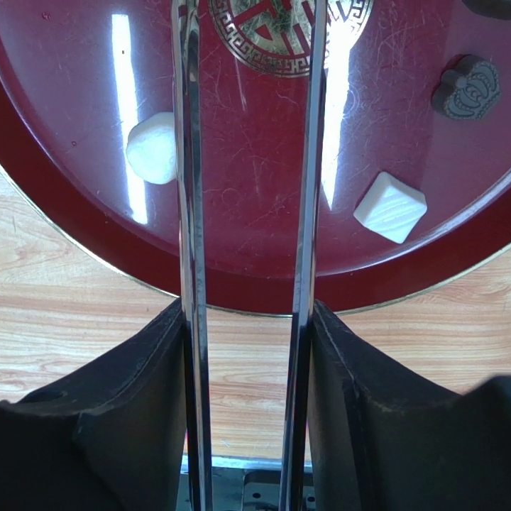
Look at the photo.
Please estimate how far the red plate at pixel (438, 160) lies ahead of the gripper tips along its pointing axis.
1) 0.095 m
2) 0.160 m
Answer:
1
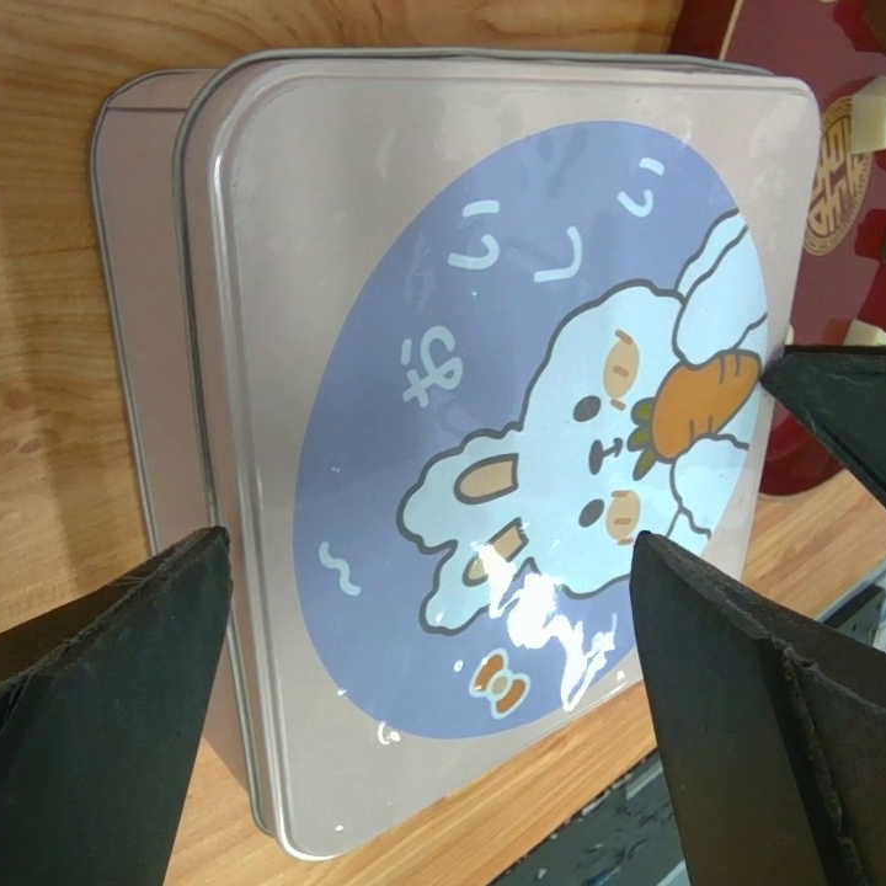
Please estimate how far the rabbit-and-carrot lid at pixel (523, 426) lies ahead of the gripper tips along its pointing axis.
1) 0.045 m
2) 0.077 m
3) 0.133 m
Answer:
1
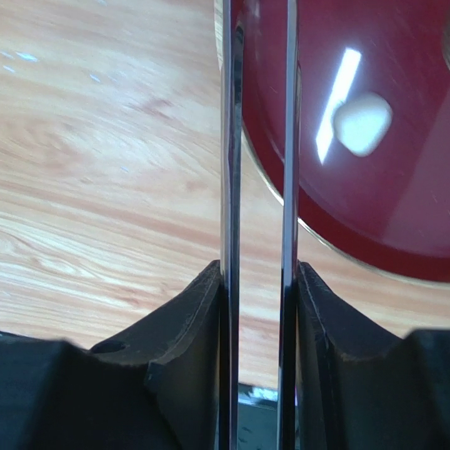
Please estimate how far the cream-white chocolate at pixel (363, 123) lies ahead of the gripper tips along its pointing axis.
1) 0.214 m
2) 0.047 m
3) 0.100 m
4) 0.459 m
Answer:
3
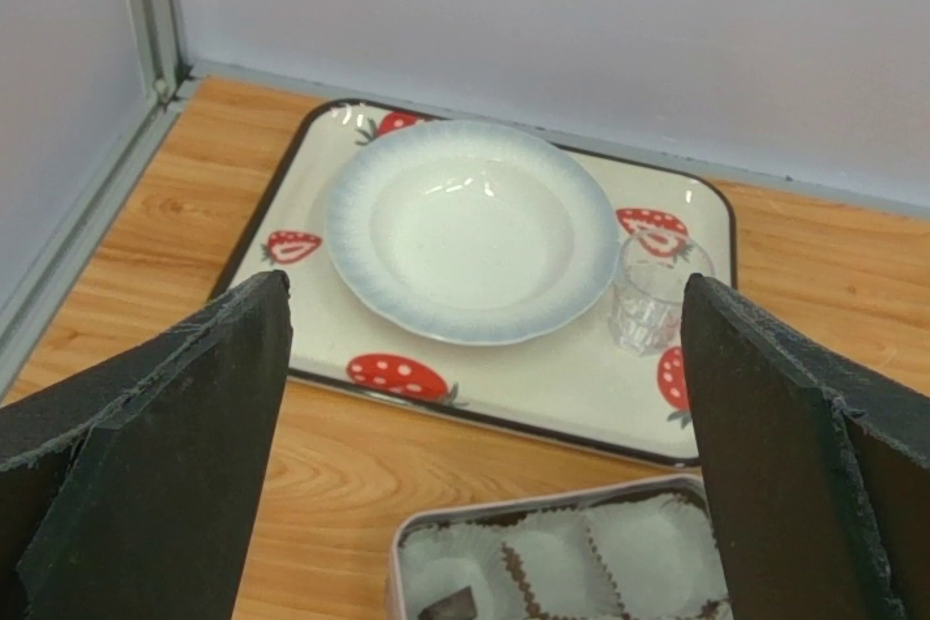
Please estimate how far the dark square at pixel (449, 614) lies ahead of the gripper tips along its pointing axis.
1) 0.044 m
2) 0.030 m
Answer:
2
